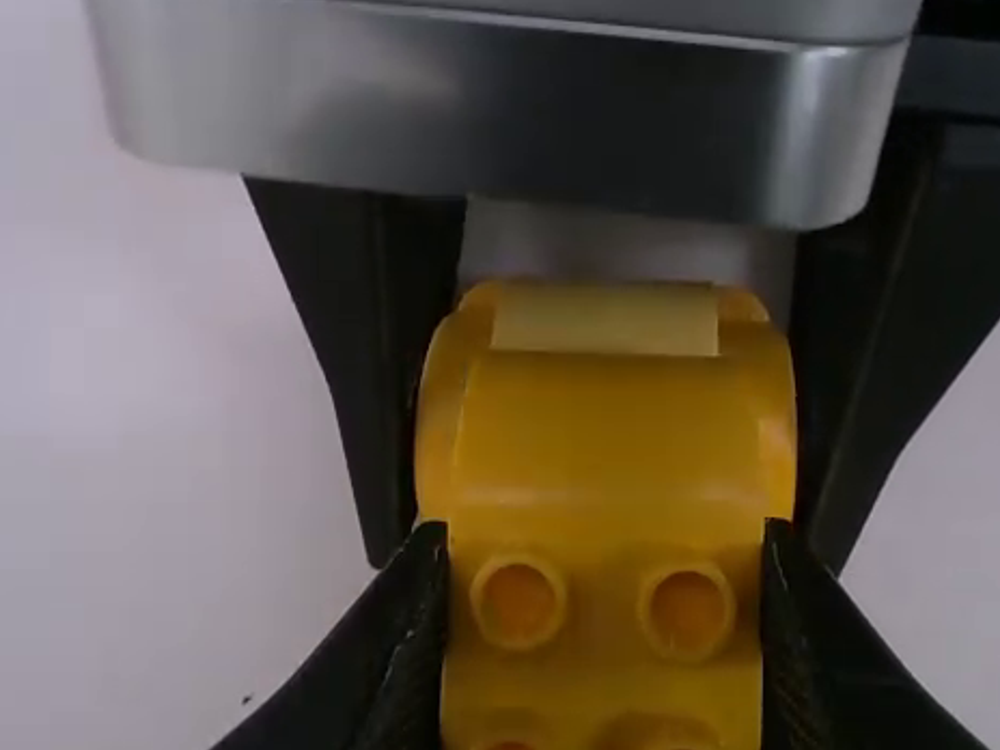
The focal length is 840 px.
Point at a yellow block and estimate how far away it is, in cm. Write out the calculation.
Location: (606, 462)
Endpoints: (449, 530), (761, 530)
Span in the image = 761 − 449 = 312 px
Physical span ≈ 3.1 cm
Depth = focal length × physical span ÷ span in the image = 840 × 3.1 ÷ 312 = 8.3 cm
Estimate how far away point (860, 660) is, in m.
0.063
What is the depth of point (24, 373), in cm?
16.2
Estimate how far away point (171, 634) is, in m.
0.148
